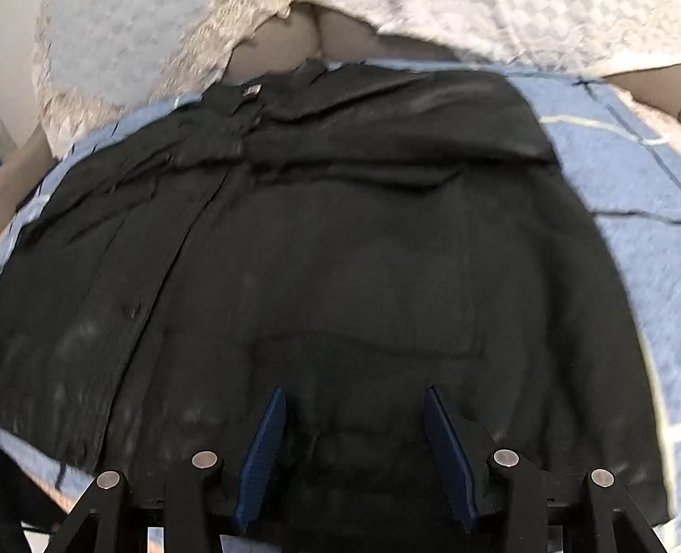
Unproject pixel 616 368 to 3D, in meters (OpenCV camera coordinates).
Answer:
(0.103, 0.031, 0.094)

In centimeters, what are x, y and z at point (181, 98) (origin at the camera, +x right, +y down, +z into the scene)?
(-29.4, -33.8, 52.6)

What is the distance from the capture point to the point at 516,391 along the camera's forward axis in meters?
0.114

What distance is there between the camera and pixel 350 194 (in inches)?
8.84

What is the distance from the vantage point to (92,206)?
0.314m

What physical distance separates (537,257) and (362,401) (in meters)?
0.112

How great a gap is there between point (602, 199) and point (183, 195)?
13.50 inches

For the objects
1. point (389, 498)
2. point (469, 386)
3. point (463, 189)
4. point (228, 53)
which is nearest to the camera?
point (389, 498)

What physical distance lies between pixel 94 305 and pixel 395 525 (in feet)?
0.754

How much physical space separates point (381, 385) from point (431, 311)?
4.2 cm

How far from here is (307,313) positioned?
0.158 metres

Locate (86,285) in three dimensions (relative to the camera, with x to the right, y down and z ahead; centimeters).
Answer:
(-19.8, 0.1, 21.5)

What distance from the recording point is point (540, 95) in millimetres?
330

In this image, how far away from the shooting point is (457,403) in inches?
4.55

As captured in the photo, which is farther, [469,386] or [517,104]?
[517,104]

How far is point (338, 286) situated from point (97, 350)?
0.157 m

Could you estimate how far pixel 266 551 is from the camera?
0.312 feet

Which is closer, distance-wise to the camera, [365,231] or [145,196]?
[365,231]

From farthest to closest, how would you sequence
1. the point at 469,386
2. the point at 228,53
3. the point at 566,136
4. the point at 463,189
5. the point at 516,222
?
the point at 228,53 → the point at 566,136 → the point at 463,189 → the point at 516,222 → the point at 469,386

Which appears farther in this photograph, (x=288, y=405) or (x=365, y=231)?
(x=365, y=231)

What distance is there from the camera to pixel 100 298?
20.1 centimetres

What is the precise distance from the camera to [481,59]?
1.367ft

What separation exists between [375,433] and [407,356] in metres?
0.035
